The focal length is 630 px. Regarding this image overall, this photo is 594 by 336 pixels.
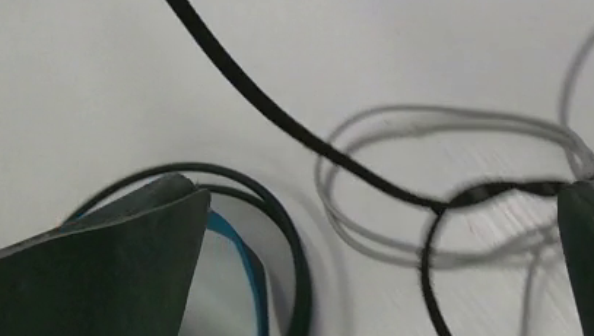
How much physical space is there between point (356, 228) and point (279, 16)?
0.19m

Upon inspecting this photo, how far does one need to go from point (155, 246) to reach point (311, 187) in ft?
0.94

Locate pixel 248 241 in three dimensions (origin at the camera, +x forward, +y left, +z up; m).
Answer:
(0.416, 0.029, -0.046)

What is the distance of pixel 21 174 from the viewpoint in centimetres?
54.0

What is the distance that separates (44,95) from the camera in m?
0.57

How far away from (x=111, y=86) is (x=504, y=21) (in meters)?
0.32

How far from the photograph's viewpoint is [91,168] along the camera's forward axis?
507 millimetres

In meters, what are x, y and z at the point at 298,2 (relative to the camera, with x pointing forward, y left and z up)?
(0.479, -0.002, 0.127)

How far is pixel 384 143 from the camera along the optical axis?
39.9 cm

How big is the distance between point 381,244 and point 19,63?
0.40 m

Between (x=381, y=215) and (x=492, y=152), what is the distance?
0.08m

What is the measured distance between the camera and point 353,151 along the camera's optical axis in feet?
1.33

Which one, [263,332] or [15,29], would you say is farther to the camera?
[15,29]

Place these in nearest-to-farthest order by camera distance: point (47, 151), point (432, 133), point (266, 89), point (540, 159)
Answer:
1. point (540, 159)
2. point (432, 133)
3. point (266, 89)
4. point (47, 151)

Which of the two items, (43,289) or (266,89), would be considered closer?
(43,289)

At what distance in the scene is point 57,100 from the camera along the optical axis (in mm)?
558

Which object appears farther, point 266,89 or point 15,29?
point 15,29

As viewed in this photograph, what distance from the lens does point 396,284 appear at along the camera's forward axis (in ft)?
1.18

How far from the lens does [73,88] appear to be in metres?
0.55

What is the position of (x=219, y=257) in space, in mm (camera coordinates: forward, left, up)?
(421, 47, -57)

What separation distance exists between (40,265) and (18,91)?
538 millimetres

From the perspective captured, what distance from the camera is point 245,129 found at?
454 mm

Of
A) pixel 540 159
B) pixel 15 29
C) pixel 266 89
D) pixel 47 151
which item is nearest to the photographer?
pixel 540 159
